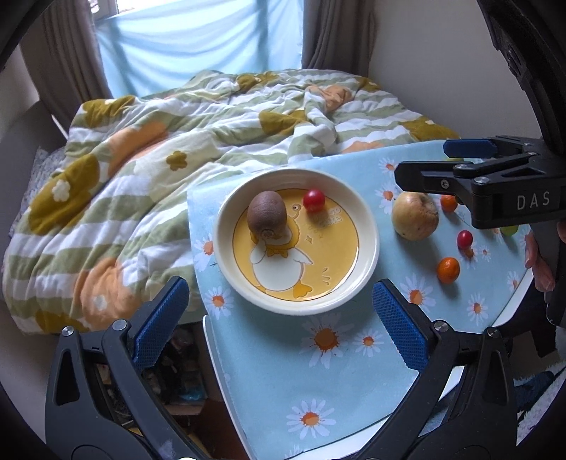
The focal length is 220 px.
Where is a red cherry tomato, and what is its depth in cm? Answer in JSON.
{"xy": [314, 201], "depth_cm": 28.5}
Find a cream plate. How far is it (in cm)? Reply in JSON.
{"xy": [367, 226], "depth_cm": 26.6}
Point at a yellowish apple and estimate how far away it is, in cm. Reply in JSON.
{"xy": [415, 216], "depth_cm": 24.1}
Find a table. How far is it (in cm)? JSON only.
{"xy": [318, 382], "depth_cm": 18.4}
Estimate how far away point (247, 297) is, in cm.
20.7
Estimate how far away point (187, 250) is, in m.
0.443
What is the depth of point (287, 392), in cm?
17.8
